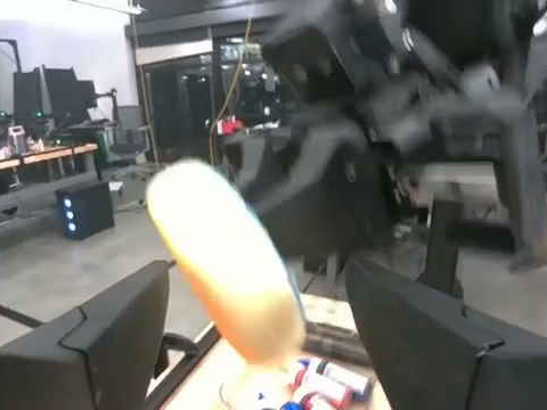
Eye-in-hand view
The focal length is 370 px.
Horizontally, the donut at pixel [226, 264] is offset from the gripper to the left.
